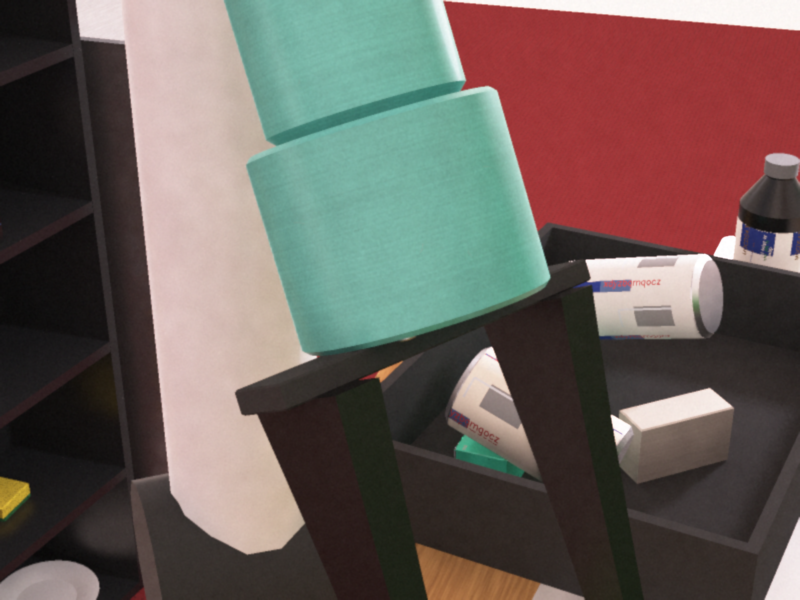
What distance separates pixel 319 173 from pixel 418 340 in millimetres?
46

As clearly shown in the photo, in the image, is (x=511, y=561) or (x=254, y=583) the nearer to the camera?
(x=254, y=583)

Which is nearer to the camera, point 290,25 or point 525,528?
point 290,25

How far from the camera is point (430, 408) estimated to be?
1053 millimetres

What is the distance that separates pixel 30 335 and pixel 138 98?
5.207 ft

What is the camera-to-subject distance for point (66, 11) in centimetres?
182.2

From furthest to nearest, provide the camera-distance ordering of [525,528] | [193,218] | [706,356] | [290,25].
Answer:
[706,356]
[525,528]
[193,218]
[290,25]

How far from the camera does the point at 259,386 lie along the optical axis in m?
0.28

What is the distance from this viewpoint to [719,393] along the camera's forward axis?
109.8cm

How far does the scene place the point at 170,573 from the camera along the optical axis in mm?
663

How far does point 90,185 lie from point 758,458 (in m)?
1.22

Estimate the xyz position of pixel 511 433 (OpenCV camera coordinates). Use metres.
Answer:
(0.078, 0.093, 0.916)

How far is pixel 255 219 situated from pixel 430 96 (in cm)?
30.1

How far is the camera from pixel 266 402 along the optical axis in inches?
10.95

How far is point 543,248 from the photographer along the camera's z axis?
1.22 metres

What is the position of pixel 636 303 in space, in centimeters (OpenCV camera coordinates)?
(18.6, 0.3, 103.3)

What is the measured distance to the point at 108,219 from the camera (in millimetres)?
2025
